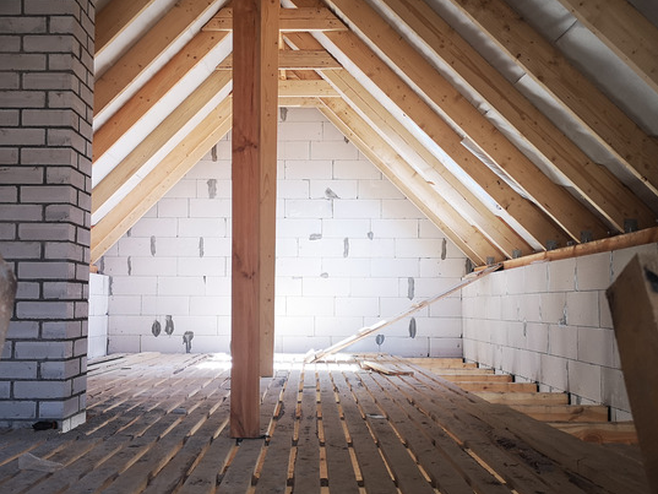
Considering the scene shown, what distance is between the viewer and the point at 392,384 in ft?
18.4

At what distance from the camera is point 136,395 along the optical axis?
4633mm

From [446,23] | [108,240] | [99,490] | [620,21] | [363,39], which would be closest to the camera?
[99,490]

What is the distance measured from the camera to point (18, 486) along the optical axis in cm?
227

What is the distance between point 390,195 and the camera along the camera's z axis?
9.18 meters

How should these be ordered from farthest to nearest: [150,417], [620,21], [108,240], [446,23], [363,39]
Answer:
1. [108,240]
2. [363,39]
3. [446,23]
4. [150,417]
5. [620,21]

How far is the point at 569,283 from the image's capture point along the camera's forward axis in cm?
532

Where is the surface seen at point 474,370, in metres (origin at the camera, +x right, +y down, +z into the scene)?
(1.57, 1.34, 7.50)

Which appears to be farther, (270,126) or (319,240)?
(319,240)

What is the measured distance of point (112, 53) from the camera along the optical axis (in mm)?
4833

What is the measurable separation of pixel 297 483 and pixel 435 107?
3676 millimetres

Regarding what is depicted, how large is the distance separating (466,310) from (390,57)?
4.39 meters

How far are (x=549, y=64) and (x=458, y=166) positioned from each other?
85.0 inches

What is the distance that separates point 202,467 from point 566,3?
8.17 feet

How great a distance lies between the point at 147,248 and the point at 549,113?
6.06 metres

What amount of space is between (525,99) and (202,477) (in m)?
3.11

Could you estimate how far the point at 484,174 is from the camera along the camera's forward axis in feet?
19.1

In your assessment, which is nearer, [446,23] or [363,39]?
[446,23]

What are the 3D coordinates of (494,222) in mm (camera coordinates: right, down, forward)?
(1644, -243, 6953)

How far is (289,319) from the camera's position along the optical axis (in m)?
9.01

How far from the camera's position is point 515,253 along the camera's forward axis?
6.91 m

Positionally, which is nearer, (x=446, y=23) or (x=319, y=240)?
(x=446, y=23)

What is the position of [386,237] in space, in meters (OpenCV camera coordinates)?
(0.76, -0.13, 9.14)
